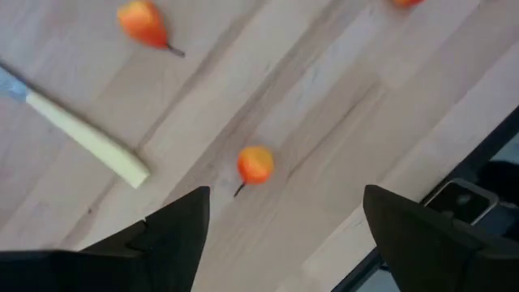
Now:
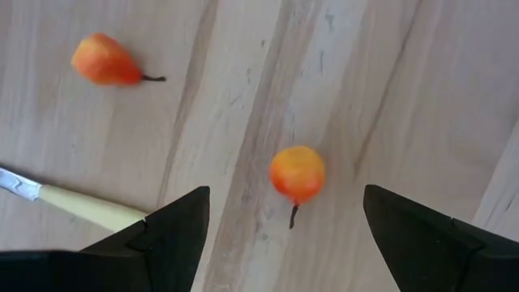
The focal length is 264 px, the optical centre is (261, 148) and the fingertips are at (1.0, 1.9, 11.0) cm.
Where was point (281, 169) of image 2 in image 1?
[246, 158]
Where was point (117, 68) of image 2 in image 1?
[152, 33]
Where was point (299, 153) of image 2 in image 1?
[262, 153]
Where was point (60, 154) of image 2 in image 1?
[60, 71]
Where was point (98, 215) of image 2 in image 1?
[82, 136]
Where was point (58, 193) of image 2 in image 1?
[48, 104]
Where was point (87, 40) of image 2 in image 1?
[138, 3]
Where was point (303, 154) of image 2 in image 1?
[264, 155]
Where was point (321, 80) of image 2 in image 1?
[294, 109]
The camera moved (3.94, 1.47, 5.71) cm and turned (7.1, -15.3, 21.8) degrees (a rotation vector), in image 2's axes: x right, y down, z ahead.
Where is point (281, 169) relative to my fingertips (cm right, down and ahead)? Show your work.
Match in image 1: (246, 158)
Lens distortion: small
Corrected for the turn = (246, 158) rotated by (-7.1, 15.3, -21.8) degrees = (327, 182)
Parallax in x = 327 - 281 = 46 px
Pixels from centre = 327 - 261 = 66 px
Depth = (focal length × move right - pixels from centre × move ahead) / parallax = (264 × 3.94 - 66 × 5.71) / 46 = (1040.16 - 376.86) / 46 = 663.3 / 46 = 14.4 cm
Right of the camera = (x - centre x) × depth / focal length = (281 - 261) × 14.4 / 264 = 1.1 cm
Down from the camera = (y - centre y) × depth / focal length = (169 - 148) × 14.4 / 264 = 1.1 cm
Offset = (right, down, depth) - fingertips = (1.1, 1.1, 14.4) - (1.0, 1.9, 11.0) = (0.1, -0.8, 3.4) cm
Is that point where the fingertips would close? no
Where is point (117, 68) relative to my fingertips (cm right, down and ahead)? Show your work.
Match in image 1: (152, 33)
Lens distortion: small
Corrected for the turn = (152, 33) rotated by (-7.1, 15.3, -21.8) degrees = (204, 107)
Parallax in x = 204 - 117 = 87 px
Pixels from centre = 204 - 261 = -57 px
Depth = (focal length × move right - pixels from centre × move ahead) / parallax = (264 × 3.94 - (-57) × 5.71) / 87 = (1040.16 - (-325.47)) / 87 = 1365.63 / 87 = 15.7 cm
Right of the camera = (x - centre x) × depth / focal length = (117 - 261) × 15.7 / 264 = -8.6 cm
Down from the camera = (y - centre y) × depth / focal length = (68 - 148) × 15.7 / 264 = -4.8 cm
Offset = (right, down, depth) - fingertips = (-8.6, -4.8, 15.7) - (1.0, 1.9, 11.0) = (-9.6, -6.7, 4.7) cm
Is that point where the fingertips would close? no
